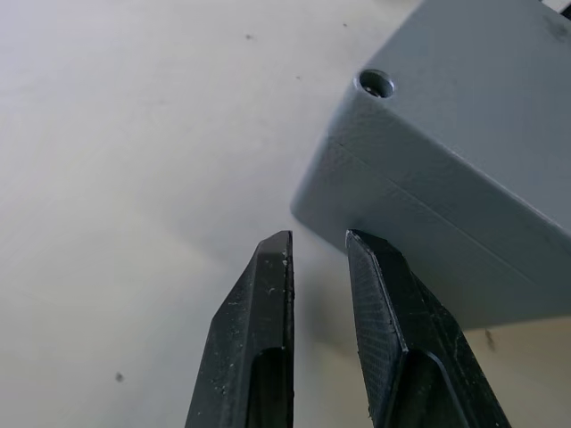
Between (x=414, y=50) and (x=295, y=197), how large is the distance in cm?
5.1

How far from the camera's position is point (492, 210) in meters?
0.068

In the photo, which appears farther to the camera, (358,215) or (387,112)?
(358,215)

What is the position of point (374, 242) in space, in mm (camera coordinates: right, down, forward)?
(21, 7, 85)

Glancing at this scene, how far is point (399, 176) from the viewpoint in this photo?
0.072 meters

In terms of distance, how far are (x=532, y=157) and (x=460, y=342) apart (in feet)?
0.129

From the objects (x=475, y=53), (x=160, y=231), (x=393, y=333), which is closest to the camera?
(x=393, y=333)

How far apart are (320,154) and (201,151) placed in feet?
0.178

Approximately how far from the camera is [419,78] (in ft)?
0.233

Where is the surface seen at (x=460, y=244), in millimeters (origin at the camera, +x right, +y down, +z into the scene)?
(39, 7, 79)

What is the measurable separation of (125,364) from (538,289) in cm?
9.8

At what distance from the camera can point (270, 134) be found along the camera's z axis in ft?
0.420

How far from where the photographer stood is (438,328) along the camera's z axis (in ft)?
0.204

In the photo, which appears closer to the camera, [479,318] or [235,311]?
[235,311]

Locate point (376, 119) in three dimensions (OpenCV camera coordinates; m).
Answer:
(0.017, -0.018, 0.065)

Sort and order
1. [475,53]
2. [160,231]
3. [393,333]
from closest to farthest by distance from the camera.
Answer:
[393,333], [475,53], [160,231]

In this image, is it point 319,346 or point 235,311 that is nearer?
point 235,311

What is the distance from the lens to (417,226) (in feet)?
0.262

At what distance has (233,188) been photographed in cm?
11.5

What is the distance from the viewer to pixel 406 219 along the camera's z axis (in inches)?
3.14

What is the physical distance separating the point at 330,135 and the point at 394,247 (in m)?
0.035

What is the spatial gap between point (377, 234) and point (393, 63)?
0.134ft

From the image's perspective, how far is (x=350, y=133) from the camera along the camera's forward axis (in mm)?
70
